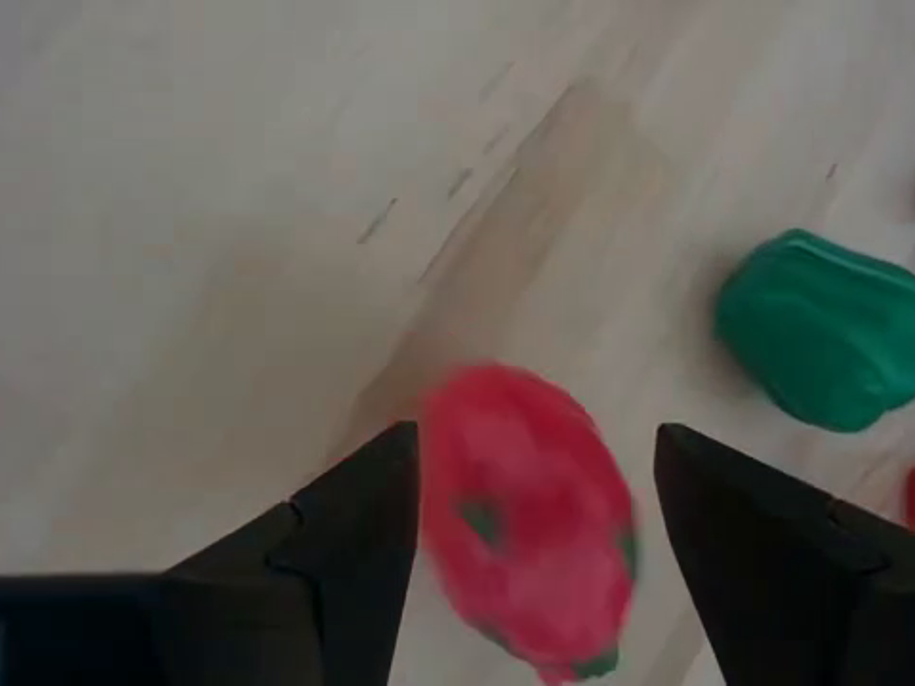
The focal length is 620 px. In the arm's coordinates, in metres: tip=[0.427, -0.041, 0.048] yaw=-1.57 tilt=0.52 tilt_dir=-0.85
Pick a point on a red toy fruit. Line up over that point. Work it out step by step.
Red toy fruit: at (525, 519)
Where the gripper would land: (510, 445)
Gap right in the image ≈ 0.002 m
Gap up in the image ≈ -0.014 m
Image right, in the arm's axes = (cos(yaw), sin(yaw)) = (cos(-1.57), sin(-1.57)) = (0.001, -1.000)
Image up, in the arm's axes = (-sin(yaw), cos(yaw)) = (1.000, 0.001)
Move = gap right * image right + gap up * image up = 0.002 * (0.001, -1.000) + (-0.014) * (1.000, 0.001) = (-0.014, -0.002) m
New position = tip + move = (0.427, -0.041) + (-0.014, -0.002) = (0.413, -0.043) m
Distance to move = sqrt((-0.014)^2 + (-0.002)^2) = 0.014 m
Lined up to begin with (within 0.02 m)? 0.014 < 0.02, so yes
